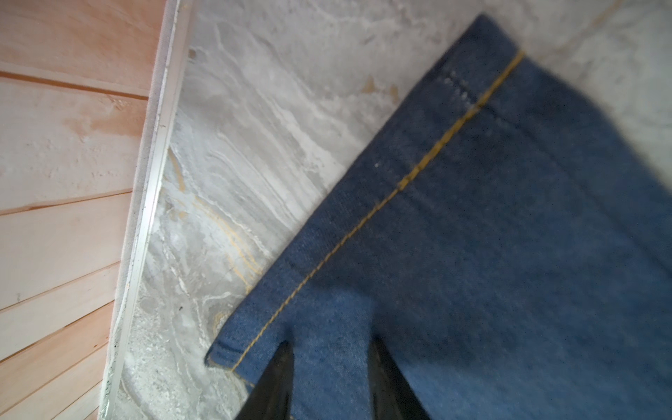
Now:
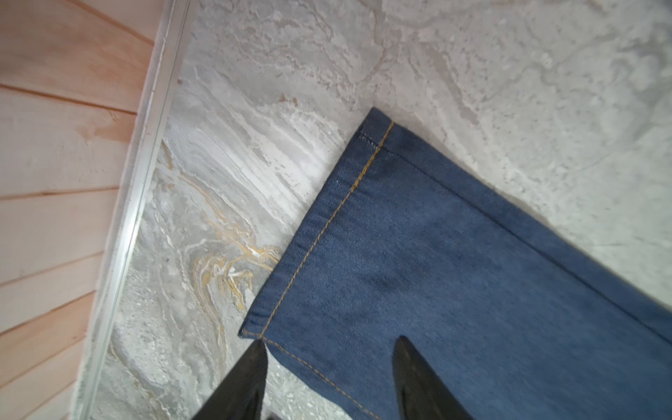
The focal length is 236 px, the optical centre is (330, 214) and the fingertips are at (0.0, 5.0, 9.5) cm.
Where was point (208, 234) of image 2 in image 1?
[234, 287]
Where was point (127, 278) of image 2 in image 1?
[134, 318]
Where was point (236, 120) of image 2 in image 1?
[282, 122]
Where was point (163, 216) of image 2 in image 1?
[174, 253]
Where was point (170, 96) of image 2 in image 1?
[181, 76]
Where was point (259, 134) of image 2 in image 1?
[319, 150]
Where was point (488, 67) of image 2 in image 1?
out of view
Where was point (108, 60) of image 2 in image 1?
[99, 21]
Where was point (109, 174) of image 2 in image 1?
[117, 176]
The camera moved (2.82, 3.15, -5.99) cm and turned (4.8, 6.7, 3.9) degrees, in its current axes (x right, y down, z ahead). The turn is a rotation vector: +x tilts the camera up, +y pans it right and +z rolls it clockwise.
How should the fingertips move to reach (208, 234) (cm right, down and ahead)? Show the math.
Match in image 1: (234, 287)
Lens distortion: small
Corrected for the turn = (234, 287) rotated by (-4.8, -6.7, -3.9) degrees = (203, 322)
Shift in y = 322 - 234 = 88 px
Pixels from centre = 322 - 214 = 108 px
Depth = (focal length · move down - pixels from centre · move ahead) / shift = (236 · 3.15 - 108 · (-5.99)) / 88 = (743.4 - (-646.92)) / 88 = 1390.32 / 88 = 15.8 cm
Right of the camera ≈ -8.1 cm
Down from the camera ≈ 1.2 cm
From the fingertips = (right, down, depth) - fingertips = (-8.1, 1.2, 15.8) - (0.0, 5.0, 9.5) = (-8.1, -3.8, 6.3) cm
Between the fingers? no
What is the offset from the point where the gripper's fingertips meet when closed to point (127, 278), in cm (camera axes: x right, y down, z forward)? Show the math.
Match in image 1: (134, 318)
Lens distortion: small
Corrected for the turn = (134, 318) rotated by (-4.8, -6.7, -3.9) degrees = (81, 373)
Shift in y = 373 - 278 = 95 px
Pixels from centre = 373 - 214 = 159 px
Depth = (focal length · move down - pixels from centre · move ahead) / shift = (236 · 3.15 - 159 · (-5.99)) / 95 = (743.4 - (-952.41)) / 95 = 1695.81 / 95 = 17.9 cm
Right of the camera ≈ -15.4 cm
Down from the camera ≈ 4.5 cm
From the fingertips = (right, down, depth) - fingertips = (-15.4, 4.5, 17.9) - (0.0, 5.0, 9.5) = (-15.4, -0.5, 8.4) cm
Between the fingers? no
